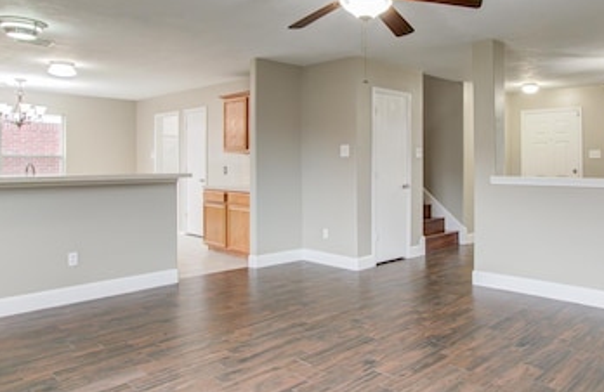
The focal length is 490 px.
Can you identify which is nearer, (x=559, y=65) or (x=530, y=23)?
(x=530, y=23)

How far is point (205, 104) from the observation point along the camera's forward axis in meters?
8.02

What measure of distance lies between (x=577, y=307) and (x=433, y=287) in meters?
1.35

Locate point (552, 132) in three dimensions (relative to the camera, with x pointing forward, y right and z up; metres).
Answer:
(7.75, 4.31, 1.08)

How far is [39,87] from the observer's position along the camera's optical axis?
27.9 ft

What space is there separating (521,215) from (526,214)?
0.18 ft

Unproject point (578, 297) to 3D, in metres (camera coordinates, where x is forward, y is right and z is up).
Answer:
(4.08, 2.46, -0.90)

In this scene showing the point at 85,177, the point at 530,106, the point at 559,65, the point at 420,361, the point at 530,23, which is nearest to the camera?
the point at 420,361

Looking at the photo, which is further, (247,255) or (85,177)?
(247,255)

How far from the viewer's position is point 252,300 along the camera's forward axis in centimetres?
458

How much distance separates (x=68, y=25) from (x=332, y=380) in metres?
3.79

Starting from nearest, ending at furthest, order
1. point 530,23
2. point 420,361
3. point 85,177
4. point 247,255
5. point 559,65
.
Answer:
point 420,361 → point 530,23 → point 85,177 → point 559,65 → point 247,255

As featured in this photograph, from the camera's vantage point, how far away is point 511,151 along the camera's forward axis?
27.3 feet

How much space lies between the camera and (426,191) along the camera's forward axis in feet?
24.6

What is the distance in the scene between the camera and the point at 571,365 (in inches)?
113

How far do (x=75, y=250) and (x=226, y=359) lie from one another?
7.23ft

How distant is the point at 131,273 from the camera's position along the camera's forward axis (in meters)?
5.07

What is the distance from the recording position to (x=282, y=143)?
6059 mm

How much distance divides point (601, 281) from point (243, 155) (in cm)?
482

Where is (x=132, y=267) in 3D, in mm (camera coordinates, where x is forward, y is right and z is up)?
(5084, -1579, -672)

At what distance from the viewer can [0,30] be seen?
4886 millimetres

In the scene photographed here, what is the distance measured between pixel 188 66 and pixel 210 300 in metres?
3.13
